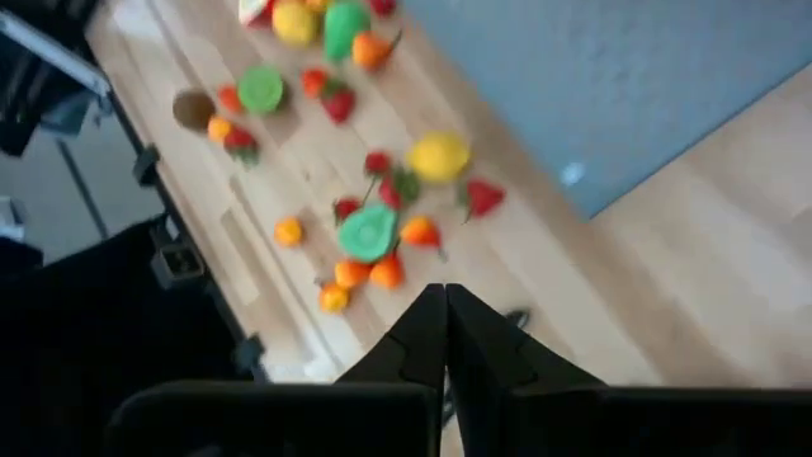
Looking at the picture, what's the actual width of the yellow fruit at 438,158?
Around 4.7 cm, I'd say.
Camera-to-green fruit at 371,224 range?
Estimated at 39.2 cm.
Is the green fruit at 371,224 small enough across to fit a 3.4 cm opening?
No.
